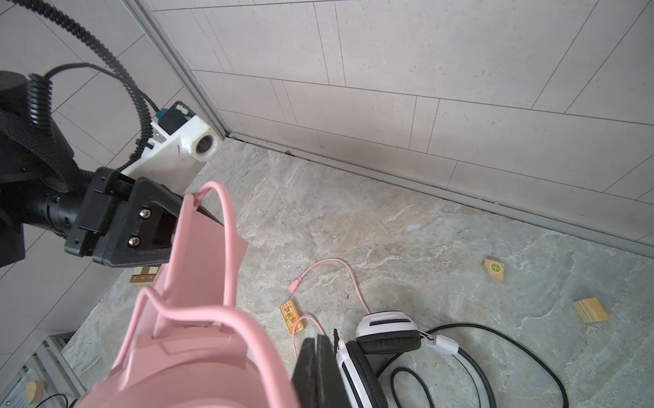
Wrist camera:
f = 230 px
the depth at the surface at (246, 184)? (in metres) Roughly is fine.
0.67 metres.
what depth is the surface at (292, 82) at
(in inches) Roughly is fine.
20 inches.
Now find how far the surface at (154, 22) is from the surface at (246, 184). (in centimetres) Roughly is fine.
42 centimetres.
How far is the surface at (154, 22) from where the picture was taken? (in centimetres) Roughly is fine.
56 centimetres.
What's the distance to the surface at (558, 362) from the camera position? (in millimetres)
349 millimetres.
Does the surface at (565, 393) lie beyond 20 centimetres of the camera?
Yes.
